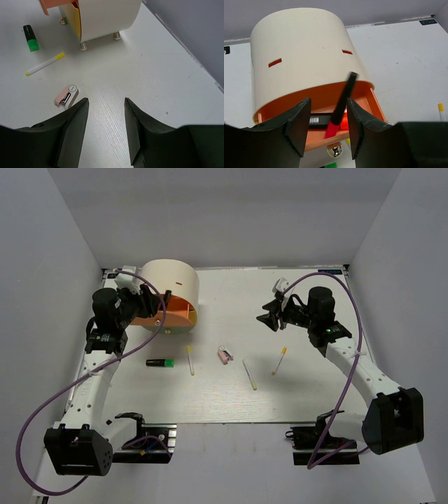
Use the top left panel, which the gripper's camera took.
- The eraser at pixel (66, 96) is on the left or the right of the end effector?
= left
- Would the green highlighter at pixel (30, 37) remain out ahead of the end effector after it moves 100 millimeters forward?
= Yes
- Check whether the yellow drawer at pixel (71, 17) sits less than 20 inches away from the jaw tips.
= Yes
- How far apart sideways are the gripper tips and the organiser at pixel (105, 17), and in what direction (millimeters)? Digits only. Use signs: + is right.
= -12
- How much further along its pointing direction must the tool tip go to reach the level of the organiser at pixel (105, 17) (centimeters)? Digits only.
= 25.5
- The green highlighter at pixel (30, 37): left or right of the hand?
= left
